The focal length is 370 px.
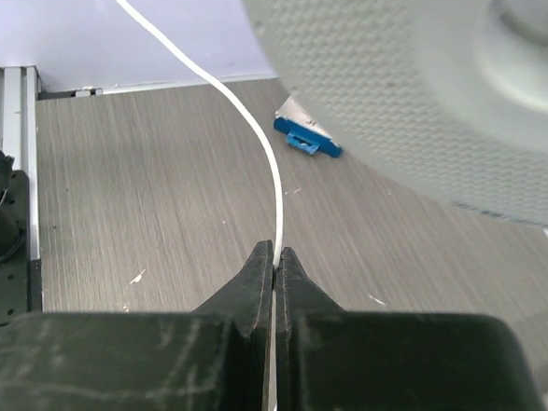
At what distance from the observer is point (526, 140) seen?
4.54 inches

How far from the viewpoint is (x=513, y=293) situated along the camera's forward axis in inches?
19.54

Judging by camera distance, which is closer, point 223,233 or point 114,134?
point 223,233

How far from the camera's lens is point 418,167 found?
0.15m

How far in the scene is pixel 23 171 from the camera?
47.6cm

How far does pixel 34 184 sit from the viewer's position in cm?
47.3

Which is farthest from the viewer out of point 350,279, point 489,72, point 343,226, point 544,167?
point 343,226

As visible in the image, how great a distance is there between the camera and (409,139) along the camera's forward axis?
0.453ft

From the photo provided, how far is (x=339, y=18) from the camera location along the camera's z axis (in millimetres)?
108

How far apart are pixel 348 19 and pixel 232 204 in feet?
1.34

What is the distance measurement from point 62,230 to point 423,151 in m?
0.44

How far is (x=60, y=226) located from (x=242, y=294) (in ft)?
1.43

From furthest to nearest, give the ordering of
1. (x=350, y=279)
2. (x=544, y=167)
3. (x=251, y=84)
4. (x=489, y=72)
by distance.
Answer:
(x=251, y=84)
(x=350, y=279)
(x=544, y=167)
(x=489, y=72)

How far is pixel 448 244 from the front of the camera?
524 millimetres

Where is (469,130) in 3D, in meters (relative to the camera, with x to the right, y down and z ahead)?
(0.066, -0.025, 0.121)

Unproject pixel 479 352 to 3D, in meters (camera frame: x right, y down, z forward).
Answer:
(0.018, 0.013, 0.032)

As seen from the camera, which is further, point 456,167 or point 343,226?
point 343,226

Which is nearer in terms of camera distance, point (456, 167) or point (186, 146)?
point (456, 167)

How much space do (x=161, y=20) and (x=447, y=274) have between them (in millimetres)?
577

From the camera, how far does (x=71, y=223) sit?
453mm

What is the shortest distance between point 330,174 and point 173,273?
0.27 m

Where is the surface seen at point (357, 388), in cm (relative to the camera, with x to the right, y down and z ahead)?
(0.7, 1.5, 3.0)

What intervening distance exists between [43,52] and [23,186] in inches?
9.49
